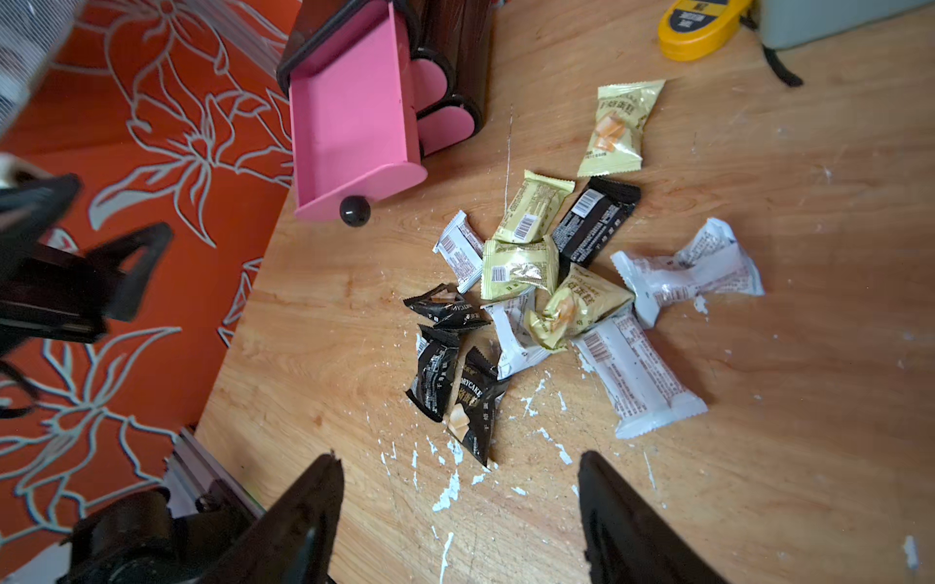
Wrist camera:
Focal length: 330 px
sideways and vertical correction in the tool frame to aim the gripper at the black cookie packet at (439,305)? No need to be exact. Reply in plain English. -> In the gripper's own frame, pointing the fingers straight at the black cookie packet at (439,305) calls for a shift of 1 inch to the left and 3 inches down.
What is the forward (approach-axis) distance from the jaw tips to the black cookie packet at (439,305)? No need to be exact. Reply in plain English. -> Ignoring sideways offset, the black cookie packet at (439,305) is ahead of the fingertips along the gripper's pointing direction by 8 inches.
